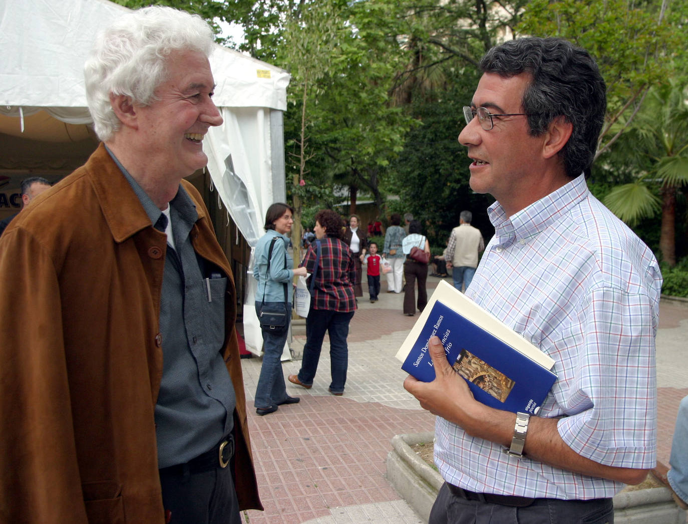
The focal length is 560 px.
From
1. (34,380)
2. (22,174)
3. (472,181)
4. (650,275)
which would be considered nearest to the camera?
(34,380)

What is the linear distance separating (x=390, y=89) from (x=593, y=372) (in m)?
17.9

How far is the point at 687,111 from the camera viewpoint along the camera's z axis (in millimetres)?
11711

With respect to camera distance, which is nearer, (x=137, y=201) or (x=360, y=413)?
(x=137, y=201)

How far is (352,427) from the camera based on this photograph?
5.02 meters

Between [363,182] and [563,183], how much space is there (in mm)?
24399

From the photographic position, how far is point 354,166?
1970 cm

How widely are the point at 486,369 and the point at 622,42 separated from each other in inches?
371

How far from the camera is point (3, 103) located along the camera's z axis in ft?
17.9

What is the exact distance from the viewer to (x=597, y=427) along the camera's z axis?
4.19 ft

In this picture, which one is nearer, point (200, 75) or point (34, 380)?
point (34, 380)

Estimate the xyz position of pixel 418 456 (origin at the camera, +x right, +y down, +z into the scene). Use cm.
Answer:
(50, 132, 382)

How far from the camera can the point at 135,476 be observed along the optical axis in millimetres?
1358

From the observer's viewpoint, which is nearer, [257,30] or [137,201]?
[137,201]

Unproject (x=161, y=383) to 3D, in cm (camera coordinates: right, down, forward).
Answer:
(-49, 33, 152)

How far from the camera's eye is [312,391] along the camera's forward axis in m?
6.04

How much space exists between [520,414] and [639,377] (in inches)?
11.4

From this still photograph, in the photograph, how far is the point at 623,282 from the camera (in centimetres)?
130

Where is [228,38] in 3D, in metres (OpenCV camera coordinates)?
(-2.68, -5.18, 13.07)

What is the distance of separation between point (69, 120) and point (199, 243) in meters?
5.01

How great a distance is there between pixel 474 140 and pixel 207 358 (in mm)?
1011

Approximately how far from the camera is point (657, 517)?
10.5 ft

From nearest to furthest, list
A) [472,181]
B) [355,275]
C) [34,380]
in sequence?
[34,380], [472,181], [355,275]
